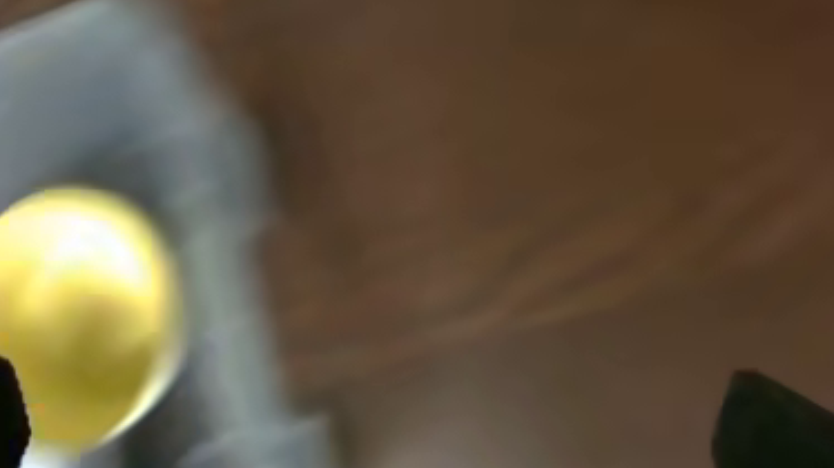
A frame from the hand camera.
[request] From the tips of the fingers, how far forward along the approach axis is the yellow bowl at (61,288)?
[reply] 24.5cm
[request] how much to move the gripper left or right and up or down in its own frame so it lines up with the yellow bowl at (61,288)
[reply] 15.9cm to the left, 14.9cm down
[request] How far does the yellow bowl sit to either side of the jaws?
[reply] 15.9cm to the left
